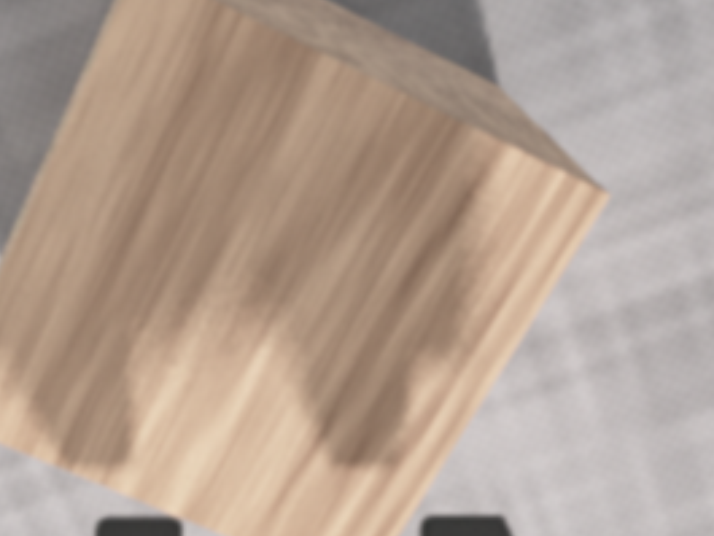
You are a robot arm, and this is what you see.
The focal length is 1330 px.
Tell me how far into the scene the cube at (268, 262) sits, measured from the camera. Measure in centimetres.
14
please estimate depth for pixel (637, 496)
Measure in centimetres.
21
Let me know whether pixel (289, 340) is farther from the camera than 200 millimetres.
Nope
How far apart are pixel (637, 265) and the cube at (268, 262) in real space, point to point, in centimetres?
8
